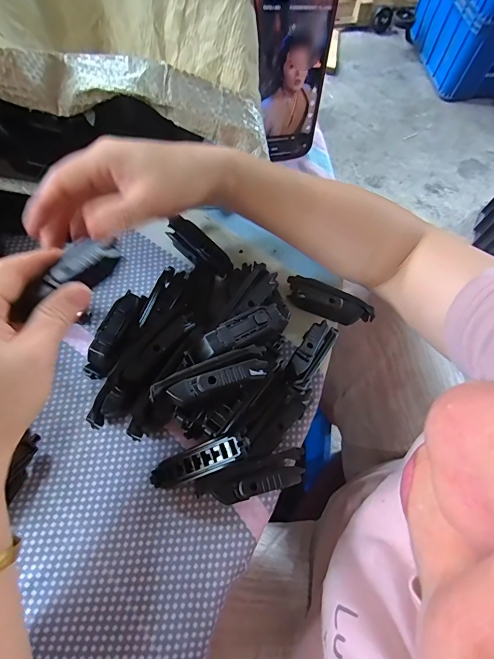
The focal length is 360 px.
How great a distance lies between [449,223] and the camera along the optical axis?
1467 millimetres

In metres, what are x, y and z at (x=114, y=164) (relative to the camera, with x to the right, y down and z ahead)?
(-0.085, -0.107, 0.235)

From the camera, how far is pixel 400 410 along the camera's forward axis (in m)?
0.433

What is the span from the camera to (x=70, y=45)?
319mm

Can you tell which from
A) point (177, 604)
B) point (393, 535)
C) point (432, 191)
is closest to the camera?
point (177, 604)

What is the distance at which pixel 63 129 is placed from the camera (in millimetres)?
354

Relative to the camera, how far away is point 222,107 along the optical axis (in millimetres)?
297

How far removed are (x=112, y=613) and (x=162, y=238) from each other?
298mm

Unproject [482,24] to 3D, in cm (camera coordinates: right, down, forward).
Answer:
(99.4, -128.7, 153.8)

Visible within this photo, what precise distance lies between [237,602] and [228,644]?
0.095 feet

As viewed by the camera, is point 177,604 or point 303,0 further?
point 303,0

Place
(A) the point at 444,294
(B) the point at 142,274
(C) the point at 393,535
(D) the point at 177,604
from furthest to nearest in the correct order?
(B) the point at 142,274 → (A) the point at 444,294 → (C) the point at 393,535 → (D) the point at 177,604

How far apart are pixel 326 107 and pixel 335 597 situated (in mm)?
1989

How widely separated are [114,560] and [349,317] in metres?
0.256

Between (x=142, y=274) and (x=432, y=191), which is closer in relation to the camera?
(x=142, y=274)

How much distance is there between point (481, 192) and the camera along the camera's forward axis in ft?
5.055

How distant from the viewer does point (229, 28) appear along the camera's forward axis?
0.975 ft

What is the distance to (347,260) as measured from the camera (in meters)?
0.326

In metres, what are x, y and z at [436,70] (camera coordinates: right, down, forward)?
(0.962, -1.314, 1.848)

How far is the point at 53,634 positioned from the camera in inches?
9.07

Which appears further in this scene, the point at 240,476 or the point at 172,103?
the point at 172,103

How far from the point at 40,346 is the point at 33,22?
291 mm

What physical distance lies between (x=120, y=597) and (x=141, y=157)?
0.288 metres
